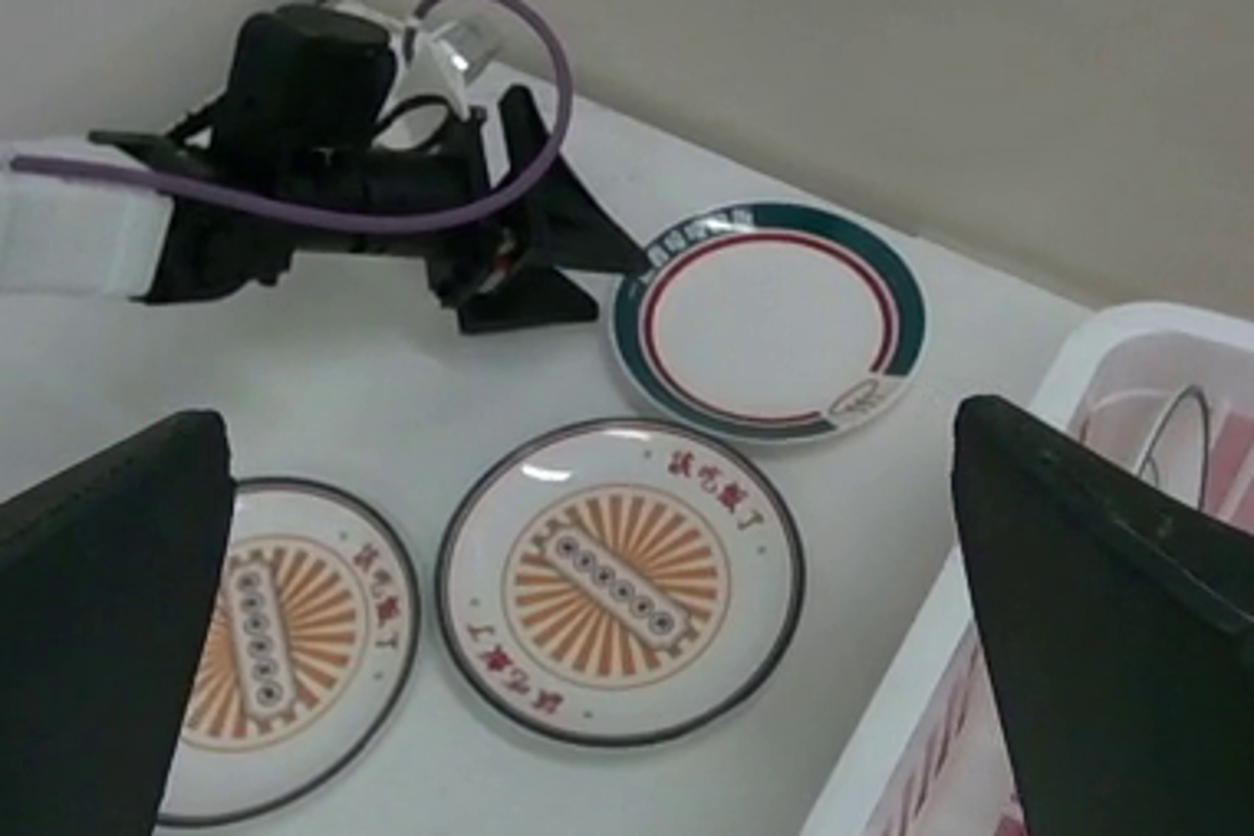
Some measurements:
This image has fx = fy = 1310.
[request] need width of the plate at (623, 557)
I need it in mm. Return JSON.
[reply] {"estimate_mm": 174}
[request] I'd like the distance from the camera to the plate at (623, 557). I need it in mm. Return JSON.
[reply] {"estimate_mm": 640}
